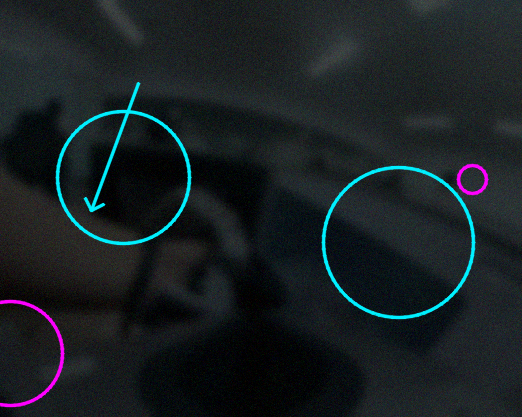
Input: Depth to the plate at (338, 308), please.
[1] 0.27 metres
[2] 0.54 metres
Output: [1]
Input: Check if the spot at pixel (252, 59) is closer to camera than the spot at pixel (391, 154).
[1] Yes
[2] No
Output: [1]
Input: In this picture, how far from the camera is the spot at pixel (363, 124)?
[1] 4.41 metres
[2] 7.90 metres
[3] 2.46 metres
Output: [1]
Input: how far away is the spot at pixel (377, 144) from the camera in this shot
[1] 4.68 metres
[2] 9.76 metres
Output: [1]
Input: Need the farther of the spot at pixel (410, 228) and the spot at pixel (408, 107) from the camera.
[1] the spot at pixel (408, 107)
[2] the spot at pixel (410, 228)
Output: [1]
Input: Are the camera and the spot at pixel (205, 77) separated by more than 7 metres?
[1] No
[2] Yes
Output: [1]
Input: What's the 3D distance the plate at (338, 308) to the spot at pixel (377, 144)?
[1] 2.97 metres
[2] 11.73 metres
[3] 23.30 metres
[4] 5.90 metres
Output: [4]
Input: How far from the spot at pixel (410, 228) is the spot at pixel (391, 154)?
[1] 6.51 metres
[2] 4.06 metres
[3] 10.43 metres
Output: [1]
